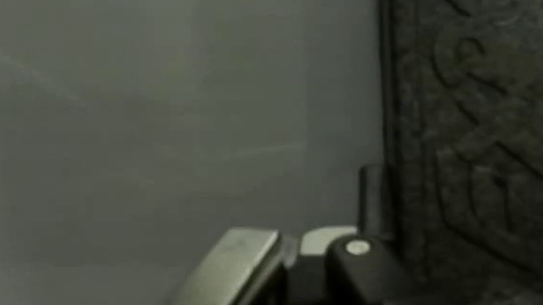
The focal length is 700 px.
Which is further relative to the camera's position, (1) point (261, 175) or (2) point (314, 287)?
(1) point (261, 175)

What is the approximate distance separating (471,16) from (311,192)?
6.5 cm

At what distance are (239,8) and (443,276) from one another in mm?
94

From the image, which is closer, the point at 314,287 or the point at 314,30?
the point at 314,287

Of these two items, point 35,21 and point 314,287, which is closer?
point 314,287

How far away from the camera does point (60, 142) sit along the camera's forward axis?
195 millimetres

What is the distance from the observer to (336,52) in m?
0.189

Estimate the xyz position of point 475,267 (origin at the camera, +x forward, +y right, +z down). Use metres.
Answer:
(0.139, 0.042, 0.024)

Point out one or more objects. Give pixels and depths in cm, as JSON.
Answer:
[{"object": "dark block-like eraser", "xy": [501, 14], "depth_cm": 14.8}]

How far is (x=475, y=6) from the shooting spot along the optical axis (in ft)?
0.487

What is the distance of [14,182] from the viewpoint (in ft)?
0.642

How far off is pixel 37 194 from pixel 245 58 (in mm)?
65

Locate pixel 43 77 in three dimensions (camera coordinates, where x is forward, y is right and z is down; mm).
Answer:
(197, -60, -20)

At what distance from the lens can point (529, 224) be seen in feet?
0.459

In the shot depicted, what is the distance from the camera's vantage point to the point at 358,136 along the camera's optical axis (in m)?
0.186

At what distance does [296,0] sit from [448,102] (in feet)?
0.205

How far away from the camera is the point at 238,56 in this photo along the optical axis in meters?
0.192

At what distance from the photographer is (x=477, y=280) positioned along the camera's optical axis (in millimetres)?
139
